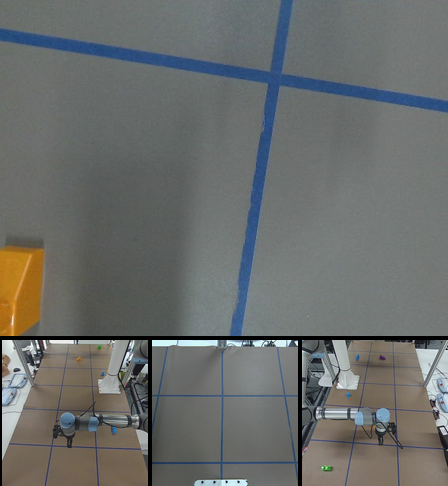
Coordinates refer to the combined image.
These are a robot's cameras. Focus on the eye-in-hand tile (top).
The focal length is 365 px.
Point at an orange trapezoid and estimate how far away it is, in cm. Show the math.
Location: (17, 292)
Opposite edges: (22, 247), (22, 333)
Apparent span = 333 - 247 = 86 px
True span ≈ 6.8 cm
Depth = focal length · true span / apparent span = 365 · 6.8 / 86 = 28.9 cm
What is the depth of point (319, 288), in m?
0.32
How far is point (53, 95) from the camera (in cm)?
30.4
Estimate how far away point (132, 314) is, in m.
0.32
